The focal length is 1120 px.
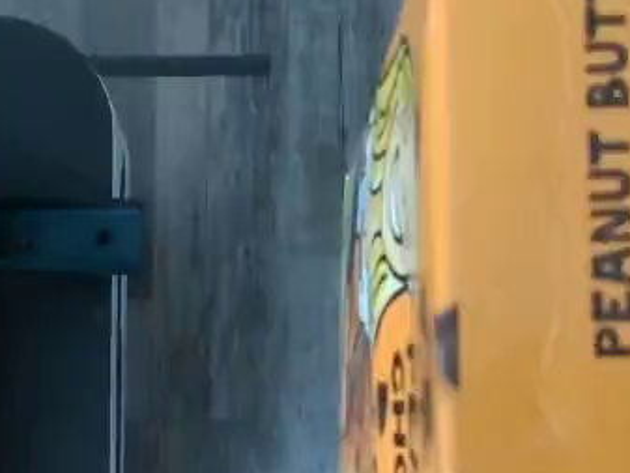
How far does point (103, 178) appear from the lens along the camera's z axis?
2.207ft

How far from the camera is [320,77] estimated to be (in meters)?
1.041

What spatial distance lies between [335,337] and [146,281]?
6.90 inches

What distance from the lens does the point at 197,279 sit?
100.2cm

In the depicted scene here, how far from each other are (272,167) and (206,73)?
0.343 feet

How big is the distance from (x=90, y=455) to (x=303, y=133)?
455 mm

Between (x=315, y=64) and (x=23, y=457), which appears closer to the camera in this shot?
(x=23, y=457)

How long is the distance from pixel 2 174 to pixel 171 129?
1.198 feet

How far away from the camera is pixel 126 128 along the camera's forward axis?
3.358 feet

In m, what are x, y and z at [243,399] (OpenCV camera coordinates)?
(-0.063, 0.143, 0.986)

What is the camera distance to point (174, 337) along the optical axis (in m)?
0.992

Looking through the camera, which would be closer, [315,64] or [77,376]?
[77,376]

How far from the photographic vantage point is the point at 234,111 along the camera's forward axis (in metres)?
1.031

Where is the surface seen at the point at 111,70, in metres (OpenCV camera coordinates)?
(-0.185, -0.150, 1.032)

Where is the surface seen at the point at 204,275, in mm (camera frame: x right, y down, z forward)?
(-98, 35, 1003)

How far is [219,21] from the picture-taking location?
1.044m

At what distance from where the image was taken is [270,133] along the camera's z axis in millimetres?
1029

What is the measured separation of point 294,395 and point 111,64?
34.2 cm

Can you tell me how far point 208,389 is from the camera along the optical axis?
98.6 cm

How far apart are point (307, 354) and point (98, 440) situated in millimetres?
364
